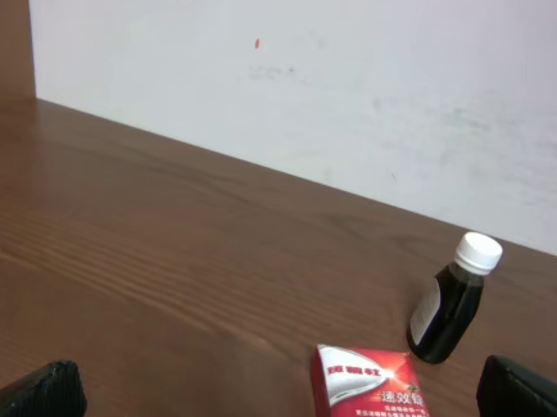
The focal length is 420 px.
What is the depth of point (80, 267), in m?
0.36
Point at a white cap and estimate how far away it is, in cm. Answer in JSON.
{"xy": [478, 250], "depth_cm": 30.8}
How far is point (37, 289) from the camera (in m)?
0.33
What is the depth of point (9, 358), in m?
0.28
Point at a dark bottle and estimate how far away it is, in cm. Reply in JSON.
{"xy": [449, 303], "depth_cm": 32.8}
